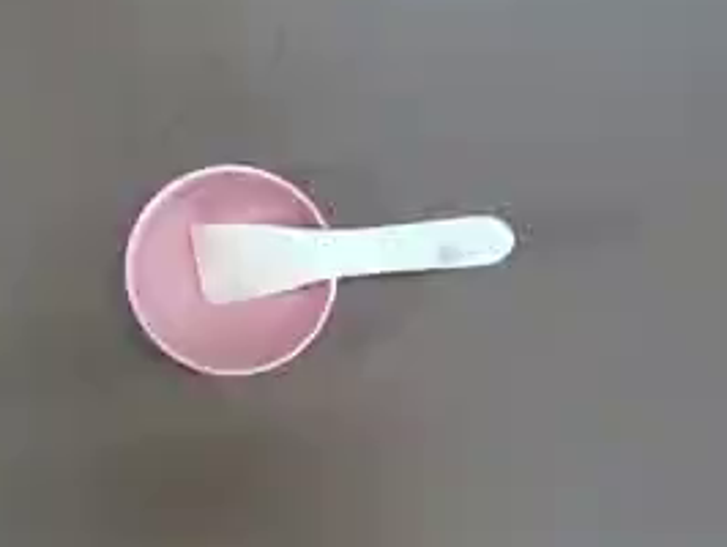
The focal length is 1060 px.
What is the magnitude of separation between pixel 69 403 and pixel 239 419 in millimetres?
108

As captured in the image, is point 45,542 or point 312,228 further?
point 45,542

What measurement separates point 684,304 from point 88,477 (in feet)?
1.272

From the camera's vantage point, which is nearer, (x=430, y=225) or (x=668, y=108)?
(x=430, y=225)

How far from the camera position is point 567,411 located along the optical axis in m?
0.671

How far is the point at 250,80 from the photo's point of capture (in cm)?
63.8

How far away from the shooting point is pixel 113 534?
26.64 inches

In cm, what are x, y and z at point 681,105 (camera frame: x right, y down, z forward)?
(19.0, -10.2, 64.5)

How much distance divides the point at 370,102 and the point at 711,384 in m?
0.273

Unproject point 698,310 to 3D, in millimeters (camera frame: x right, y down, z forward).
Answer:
(204, 22, 664)

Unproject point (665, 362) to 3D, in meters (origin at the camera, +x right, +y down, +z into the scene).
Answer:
(0.185, 0.054, 0.668)

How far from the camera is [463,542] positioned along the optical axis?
68.2 centimetres

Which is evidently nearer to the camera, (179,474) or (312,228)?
(312,228)

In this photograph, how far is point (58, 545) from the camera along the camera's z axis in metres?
0.677

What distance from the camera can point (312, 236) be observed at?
60.2 cm

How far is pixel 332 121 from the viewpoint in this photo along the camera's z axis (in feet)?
2.107

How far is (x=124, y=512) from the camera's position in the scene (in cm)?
67.5

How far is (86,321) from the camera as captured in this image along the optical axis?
0.657 m

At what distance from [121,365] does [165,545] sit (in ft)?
0.395

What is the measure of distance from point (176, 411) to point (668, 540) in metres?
0.320

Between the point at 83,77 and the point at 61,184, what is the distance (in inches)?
2.64
